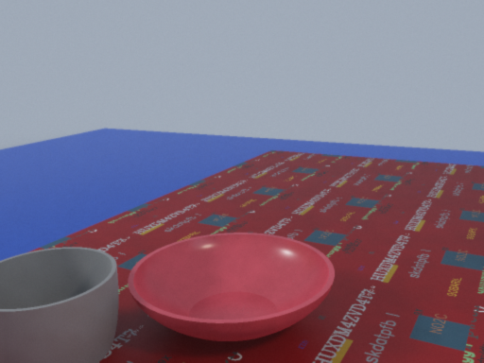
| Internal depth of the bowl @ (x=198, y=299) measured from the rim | 1.7 inches |
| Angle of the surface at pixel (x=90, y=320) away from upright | 4 deg |
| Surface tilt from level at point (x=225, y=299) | 0 deg |
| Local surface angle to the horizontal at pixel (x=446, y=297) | 0 deg |
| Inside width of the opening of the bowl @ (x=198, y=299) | 6.6 inches |
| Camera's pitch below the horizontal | 15 deg |
